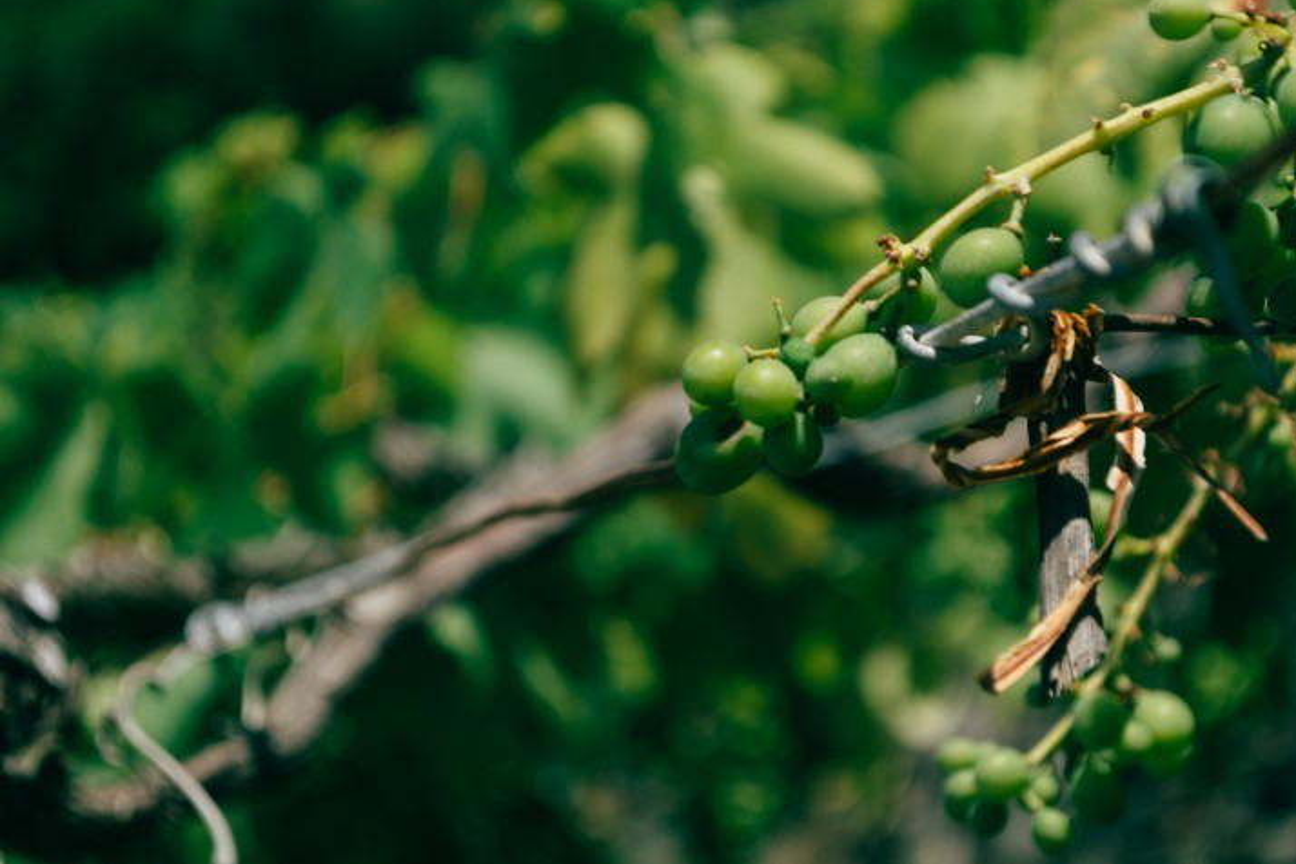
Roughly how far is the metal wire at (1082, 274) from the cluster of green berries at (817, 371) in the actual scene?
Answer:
It comes to 4.1 centimeters.
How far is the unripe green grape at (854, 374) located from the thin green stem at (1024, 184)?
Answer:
3.6 centimeters
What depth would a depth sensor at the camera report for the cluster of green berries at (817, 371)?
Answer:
It's 34.0 centimeters away.
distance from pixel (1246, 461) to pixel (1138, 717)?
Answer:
About 5.3 centimeters.
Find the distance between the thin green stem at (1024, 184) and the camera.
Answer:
34.0 centimeters, roughly.
